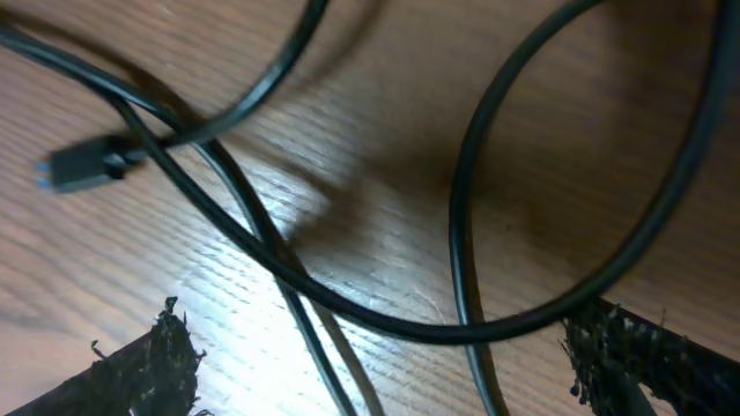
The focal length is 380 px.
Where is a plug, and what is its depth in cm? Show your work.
Location: (90, 163)
Endpoints: (80, 143), (93, 186)
Span in pixels = sqrt((93 - 80)^2 + (186 - 143)^2) = 45 px
Real span ≈ 1.5 cm
Depth = focal length * real span / span in pixels = 380 * 1.5 / 45 = 12.7 cm
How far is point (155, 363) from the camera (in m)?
0.083
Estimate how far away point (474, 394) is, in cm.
12.4
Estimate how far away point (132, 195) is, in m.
0.132
